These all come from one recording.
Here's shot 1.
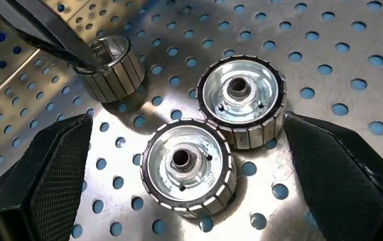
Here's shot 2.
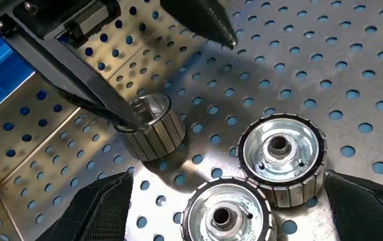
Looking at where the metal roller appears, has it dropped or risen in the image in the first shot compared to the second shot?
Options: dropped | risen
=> risen
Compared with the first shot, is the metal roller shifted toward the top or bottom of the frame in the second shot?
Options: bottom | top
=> bottom
